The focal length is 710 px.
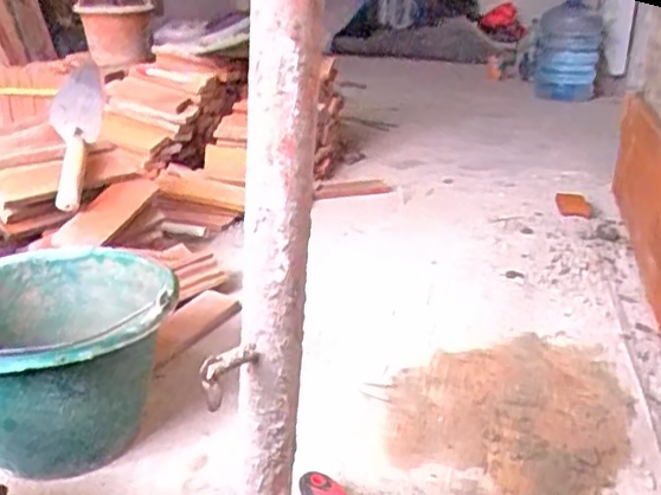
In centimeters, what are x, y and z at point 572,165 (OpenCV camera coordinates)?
(79.7, -27.1, 232.6)

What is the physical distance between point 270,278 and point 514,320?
734mm

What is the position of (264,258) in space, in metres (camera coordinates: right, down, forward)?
(-0.043, 0.007, 0.466)

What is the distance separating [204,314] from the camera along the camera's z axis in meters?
1.10

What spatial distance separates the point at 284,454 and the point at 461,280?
794 mm

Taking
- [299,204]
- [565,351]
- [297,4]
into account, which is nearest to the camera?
[297,4]

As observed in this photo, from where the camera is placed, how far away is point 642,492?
2.406 ft

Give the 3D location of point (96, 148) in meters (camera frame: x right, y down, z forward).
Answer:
(-0.394, -0.167, 1.191)

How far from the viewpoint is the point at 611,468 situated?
77.0cm

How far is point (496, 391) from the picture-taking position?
920 mm

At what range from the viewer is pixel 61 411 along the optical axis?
681mm

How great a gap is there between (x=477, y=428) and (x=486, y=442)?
0.03 meters

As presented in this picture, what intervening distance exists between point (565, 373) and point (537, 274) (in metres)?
0.35

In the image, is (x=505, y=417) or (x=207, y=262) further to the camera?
(x=207, y=262)

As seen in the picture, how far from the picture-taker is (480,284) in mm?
1238

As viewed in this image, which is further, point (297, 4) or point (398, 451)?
point (398, 451)

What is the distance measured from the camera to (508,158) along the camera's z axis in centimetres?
257.5

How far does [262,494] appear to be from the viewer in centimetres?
52.9

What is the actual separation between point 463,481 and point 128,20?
6.494ft

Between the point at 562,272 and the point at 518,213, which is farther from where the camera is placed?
the point at 518,213

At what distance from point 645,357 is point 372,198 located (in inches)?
31.15

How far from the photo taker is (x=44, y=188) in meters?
1.14

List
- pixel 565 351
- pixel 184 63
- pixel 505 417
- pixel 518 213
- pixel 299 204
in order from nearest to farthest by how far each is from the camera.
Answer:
1. pixel 299 204
2. pixel 505 417
3. pixel 565 351
4. pixel 518 213
5. pixel 184 63
